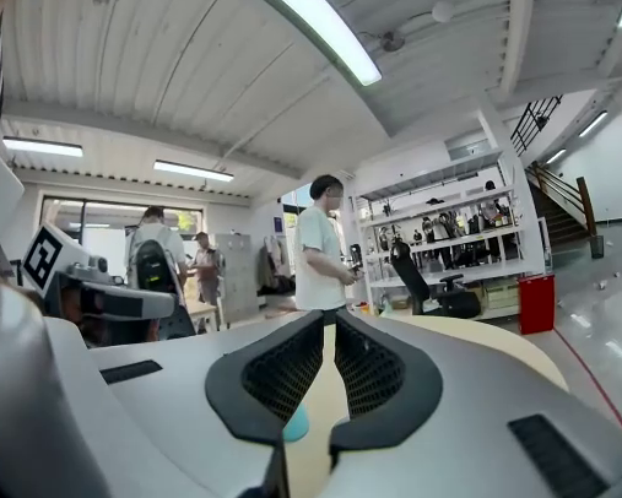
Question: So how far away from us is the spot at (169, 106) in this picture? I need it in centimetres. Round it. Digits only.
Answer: 140

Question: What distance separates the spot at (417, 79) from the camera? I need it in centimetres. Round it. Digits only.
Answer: 137

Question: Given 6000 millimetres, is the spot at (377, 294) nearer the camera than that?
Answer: Yes

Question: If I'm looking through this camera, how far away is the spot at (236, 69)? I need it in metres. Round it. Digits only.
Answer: 1.18

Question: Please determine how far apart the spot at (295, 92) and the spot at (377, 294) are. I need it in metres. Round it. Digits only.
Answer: 2.81

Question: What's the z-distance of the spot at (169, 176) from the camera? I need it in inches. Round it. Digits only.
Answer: 114

